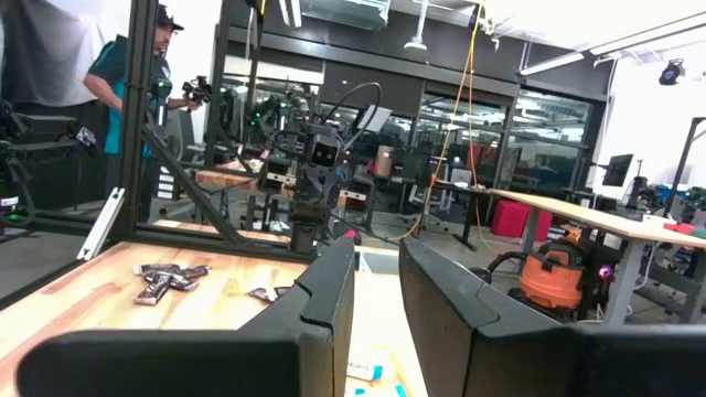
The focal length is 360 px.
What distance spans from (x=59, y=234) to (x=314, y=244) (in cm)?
50.8

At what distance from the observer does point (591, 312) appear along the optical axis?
8.940 feet

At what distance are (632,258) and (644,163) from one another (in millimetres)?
1932

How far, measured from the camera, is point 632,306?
289.0cm

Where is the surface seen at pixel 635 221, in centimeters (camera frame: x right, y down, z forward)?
(230.2, 19.7, 287.7)

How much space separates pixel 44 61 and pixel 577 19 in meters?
5.128

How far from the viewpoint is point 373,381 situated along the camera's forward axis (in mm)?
419

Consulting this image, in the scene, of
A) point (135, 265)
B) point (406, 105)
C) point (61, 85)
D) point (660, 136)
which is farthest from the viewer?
point (406, 105)

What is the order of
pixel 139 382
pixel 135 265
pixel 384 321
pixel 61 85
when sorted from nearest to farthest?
pixel 139 382, pixel 384 321, pixel 135 265, pixel 61 85

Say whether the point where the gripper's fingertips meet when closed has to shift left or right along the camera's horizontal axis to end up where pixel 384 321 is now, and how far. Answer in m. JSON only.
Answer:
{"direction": "right", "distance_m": 0.041}

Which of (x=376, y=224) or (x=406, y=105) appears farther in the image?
(x=406, y=105)

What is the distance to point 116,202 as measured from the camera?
67.3cm

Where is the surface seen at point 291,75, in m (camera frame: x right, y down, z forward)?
(-0.773, -1.570, 4.646)

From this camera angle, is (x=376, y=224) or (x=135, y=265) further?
(x=376, y=224)

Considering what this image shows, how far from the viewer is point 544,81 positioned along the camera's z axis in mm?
4760

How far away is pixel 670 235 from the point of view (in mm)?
2317

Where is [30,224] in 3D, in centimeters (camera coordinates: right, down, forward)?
(-63.1, 5.4, 69.8)

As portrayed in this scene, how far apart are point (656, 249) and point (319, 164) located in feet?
10.375

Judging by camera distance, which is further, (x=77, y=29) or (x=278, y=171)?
(x=77, y=29)

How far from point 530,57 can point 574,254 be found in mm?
3119

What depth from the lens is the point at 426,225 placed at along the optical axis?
4.809m

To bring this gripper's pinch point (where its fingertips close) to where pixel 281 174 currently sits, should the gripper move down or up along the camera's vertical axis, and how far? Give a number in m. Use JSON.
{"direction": "up", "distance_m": 0.055}

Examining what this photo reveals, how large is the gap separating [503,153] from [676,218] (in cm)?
209.3

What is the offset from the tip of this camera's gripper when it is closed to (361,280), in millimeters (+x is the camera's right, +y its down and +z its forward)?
(9, 149, 611)

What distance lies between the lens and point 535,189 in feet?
16.006

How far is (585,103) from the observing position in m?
4.806

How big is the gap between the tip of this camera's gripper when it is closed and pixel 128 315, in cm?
48.0
